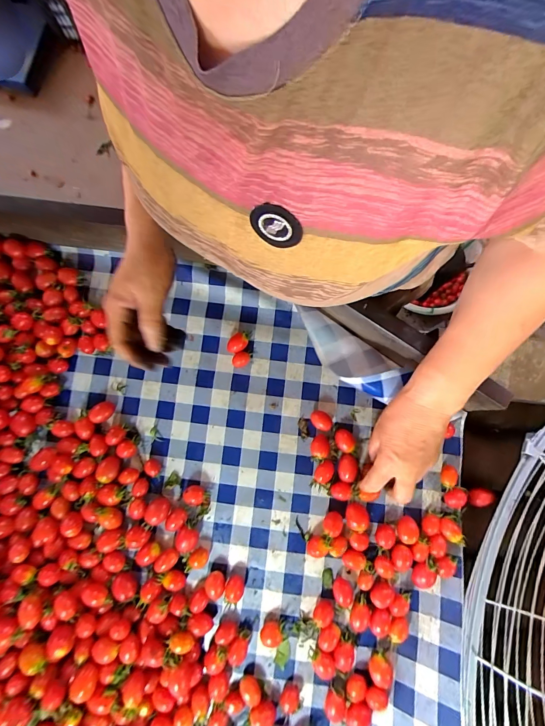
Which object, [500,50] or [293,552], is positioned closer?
[500,50]

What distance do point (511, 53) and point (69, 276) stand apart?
1.654 ft

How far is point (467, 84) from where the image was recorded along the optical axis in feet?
0.417

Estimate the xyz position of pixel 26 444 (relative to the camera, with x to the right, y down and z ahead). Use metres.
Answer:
(-0.331, 0.110, 0.452)

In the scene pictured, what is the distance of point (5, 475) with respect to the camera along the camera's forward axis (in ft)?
1.439

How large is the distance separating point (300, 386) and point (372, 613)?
0.292 m

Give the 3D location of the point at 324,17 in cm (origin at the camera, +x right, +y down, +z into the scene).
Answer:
(2.1, -14.2, 13.8)

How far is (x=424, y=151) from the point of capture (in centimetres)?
15.2

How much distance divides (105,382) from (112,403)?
33 mm

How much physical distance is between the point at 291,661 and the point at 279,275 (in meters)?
0.467

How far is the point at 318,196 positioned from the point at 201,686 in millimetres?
546

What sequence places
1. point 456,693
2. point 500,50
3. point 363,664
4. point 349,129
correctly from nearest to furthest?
point 500,50 → point 349,129 → point 456,693 → point 363,664

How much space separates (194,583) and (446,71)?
0.526 metres

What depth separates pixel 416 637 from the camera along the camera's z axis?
0.409m

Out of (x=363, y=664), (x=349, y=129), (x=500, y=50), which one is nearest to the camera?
(x=500, y=50)

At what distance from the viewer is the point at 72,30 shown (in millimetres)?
1463

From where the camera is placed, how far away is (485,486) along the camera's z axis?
507mm

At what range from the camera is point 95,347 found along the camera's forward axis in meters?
0.460

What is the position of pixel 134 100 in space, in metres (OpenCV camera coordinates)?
(-0.089, -0.169, 0.216)

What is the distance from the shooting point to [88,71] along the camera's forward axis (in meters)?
1.616

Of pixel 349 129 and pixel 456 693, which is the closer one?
pixel 349 129

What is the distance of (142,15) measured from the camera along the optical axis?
7.05 inches

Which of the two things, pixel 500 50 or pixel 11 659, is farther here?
pixel 11 659
